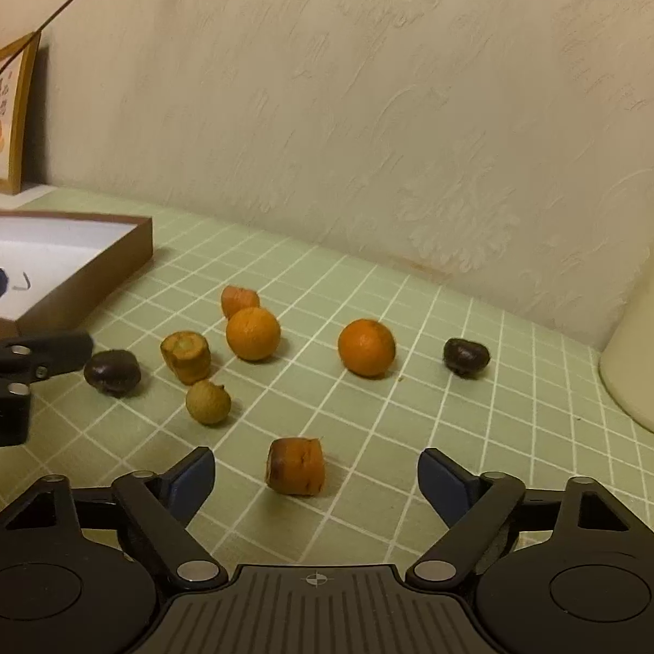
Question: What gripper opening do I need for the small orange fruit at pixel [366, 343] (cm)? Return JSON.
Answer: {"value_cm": 4.3}

